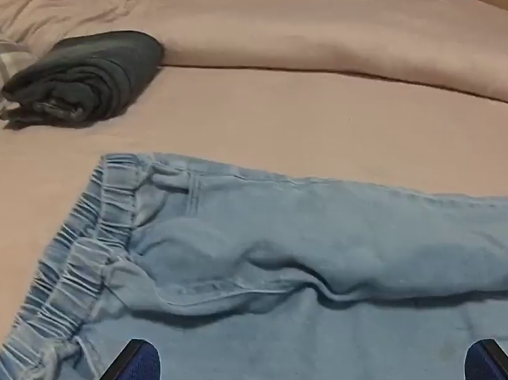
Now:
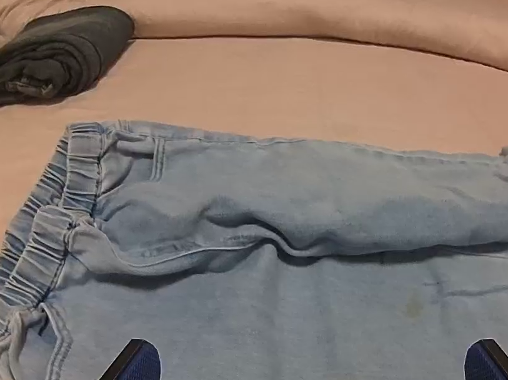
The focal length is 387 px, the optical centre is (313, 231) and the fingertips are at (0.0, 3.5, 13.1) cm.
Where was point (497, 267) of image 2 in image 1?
out of view
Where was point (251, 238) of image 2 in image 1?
[293, 281]
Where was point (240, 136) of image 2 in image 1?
[276, 174]
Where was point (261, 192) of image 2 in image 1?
[303, 235]
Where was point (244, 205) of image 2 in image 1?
[287, 249]
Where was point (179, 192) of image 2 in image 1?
[218, 231]
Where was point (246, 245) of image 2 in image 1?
[288, 289]
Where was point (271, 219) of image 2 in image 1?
[313, 264]
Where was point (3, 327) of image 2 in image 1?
[37, 359]
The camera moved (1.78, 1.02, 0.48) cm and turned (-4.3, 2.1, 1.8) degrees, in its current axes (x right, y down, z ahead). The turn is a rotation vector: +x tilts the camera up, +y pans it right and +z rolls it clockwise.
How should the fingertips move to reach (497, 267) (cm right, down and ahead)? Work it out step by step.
In image 1: out of view, so can't triangulate
Depth ≈ 26.7 cm
Right of the camera ≈ 13.8 cm
Down from the camera ≈ 2.8 cm
From the fingertips = (right, down, depth) − fingertips = (13.8, 2.8, 26.7) − (0.0, 3.5, 13.1) = (13.8, -0.7, 13.6) cm
Between the fingers? no
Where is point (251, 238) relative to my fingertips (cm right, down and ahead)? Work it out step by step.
In image 1: (293, 281)
Lens distortion: small
Without the rotation = (293, 281) rotated by (4.3, -2.1, -1.8) degrees = (280, 253)
Parallax in x = 280 − 251 = 29 px
Pixels from centre = 280 − 313 = -33 px
Depth = (focal length × move right − pixels from centre × move ahead) ÷ parallax = (387 × 1.78 − (-33) × 0.48) ÷ 29 = (688.86 − (-15.84)) ÷ 29 = 704.7 ÷ 29 = 24.3 cm
Right of the camera = (x − centre x) × depth ÷ focal length = (251 − 313) × 24.3 ÷ 387 = -3.9 cm
Down from the camera = (y − centre y) × depth ÷ focal length = (238 − 231) × 24.3 ÷ 387 = 0.4 cm
From the fingertips = (right, down, depth) − fingertips = (-3.9, 0.4, 24.3) − (0.0, 3.5, 13.1) = (-3.9, -3.1, 11.2) cm
Between the fingers? no
